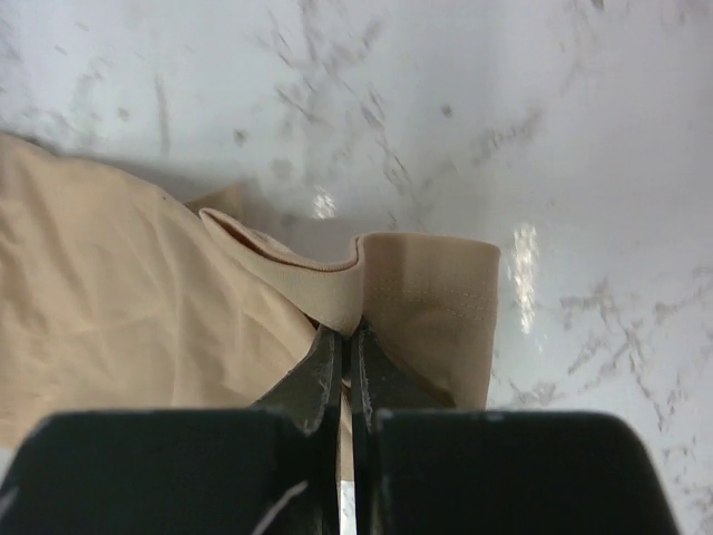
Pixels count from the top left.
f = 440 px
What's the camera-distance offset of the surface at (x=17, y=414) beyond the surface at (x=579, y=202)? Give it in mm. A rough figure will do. About 124mm further away.
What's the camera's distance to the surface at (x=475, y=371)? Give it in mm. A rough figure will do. Depth: 149mm.
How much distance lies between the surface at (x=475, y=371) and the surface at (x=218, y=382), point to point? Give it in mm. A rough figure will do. ~181mm
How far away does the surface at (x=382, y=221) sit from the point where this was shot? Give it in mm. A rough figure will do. 241mm, roughly.
